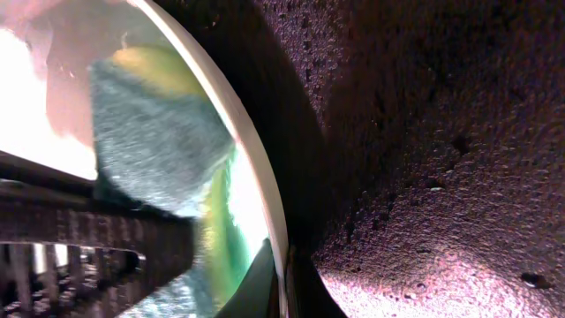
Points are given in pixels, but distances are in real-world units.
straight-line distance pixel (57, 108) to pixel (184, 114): 80 mm
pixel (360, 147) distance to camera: 78 mm
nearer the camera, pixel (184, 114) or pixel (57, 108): pixel (184, 114)
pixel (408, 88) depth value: 68 mm
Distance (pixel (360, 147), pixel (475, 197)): 30 mm
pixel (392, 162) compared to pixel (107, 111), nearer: pixel (392, 162)
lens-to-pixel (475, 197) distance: 69 mm
